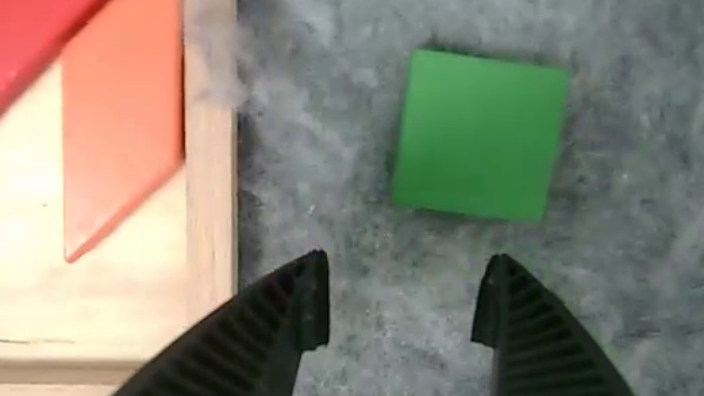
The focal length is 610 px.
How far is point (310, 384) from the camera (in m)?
0.162
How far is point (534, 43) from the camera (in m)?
0.152
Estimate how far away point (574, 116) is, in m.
0.155
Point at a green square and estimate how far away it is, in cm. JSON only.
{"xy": [480, 134], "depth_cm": 14.5}
